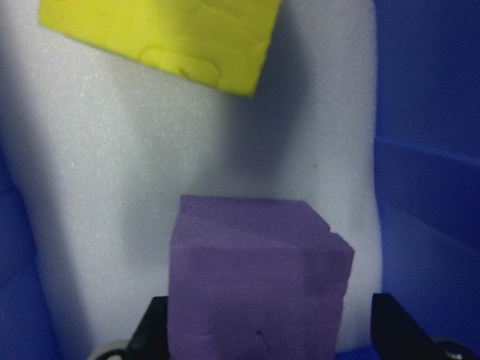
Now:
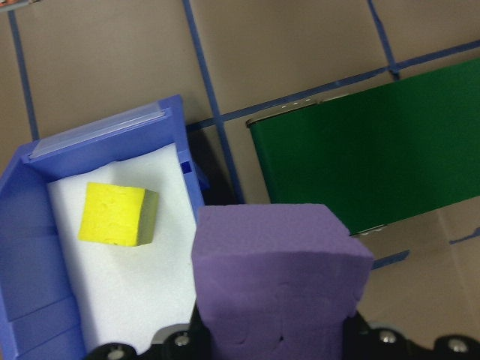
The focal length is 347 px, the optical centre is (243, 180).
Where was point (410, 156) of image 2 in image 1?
out of view
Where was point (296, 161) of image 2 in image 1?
out of view
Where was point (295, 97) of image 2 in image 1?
out of view
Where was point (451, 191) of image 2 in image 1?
out of view
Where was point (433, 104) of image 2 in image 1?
out of view
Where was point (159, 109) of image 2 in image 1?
out of view
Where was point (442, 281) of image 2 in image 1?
out of view
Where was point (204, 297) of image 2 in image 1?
moved
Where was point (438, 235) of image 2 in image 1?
out of view
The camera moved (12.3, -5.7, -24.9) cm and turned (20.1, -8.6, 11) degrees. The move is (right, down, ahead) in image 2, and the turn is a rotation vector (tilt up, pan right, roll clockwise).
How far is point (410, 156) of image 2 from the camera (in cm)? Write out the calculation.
In image 1: out of view, so can't triangulate
Estimated depth ≈ 38.4 cm
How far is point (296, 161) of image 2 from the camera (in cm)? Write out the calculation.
In image 1: out of view, so can't triangulate
Estimated depth ≈ 38.5 cm
